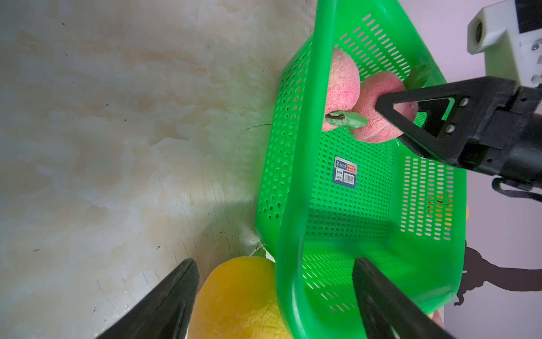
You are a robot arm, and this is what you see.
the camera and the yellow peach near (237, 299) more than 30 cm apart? no
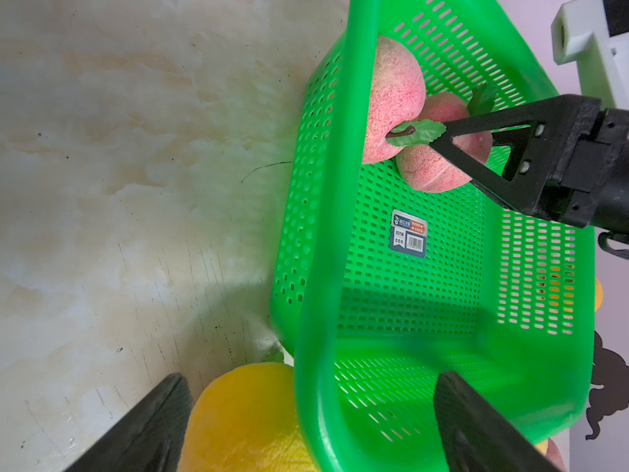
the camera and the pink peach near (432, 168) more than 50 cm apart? no
